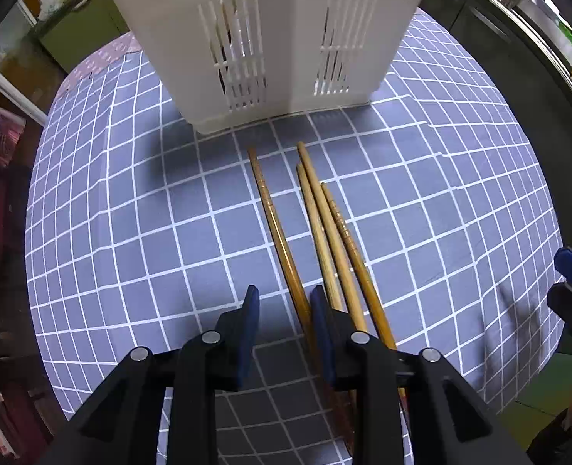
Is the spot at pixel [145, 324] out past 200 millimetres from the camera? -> No
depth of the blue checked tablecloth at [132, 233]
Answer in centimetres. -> About 14 centimetres.
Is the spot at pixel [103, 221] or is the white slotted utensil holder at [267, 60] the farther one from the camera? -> The spot at pixel [103, 221] sits farther back.
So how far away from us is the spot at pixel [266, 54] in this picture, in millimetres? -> Maybe 93 millimetres.
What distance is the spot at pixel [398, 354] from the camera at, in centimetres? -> 7 centimetres or so.
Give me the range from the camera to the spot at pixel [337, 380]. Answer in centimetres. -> Depth: 6 centimetres.
